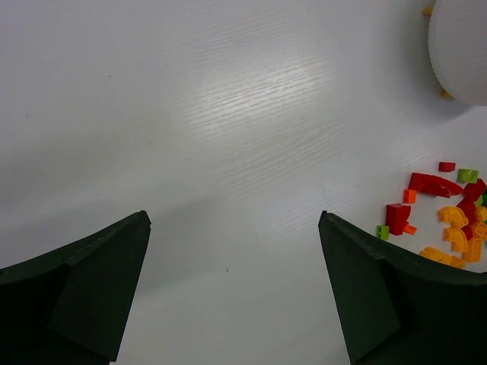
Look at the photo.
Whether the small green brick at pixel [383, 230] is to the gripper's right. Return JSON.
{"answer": true}

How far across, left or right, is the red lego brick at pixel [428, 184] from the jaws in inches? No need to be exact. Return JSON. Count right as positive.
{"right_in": 8}

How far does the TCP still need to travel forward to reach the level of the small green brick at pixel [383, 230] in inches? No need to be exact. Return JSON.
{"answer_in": 3}

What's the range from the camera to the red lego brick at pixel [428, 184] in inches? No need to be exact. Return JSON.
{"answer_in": 13}

